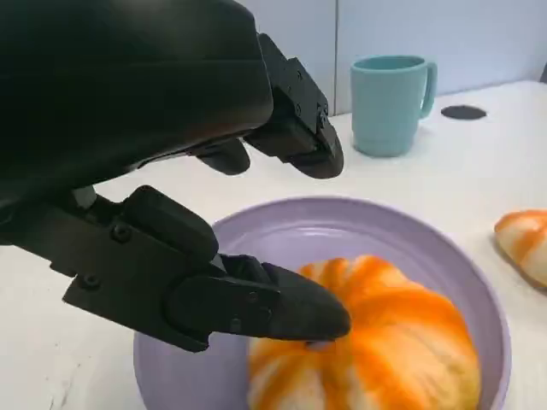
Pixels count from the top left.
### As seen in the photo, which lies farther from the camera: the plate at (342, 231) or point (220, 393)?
The plate at (342, 231).

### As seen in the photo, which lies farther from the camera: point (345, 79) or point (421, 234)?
Point (345, 79).

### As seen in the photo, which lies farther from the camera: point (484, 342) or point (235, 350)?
Point (235, 350).

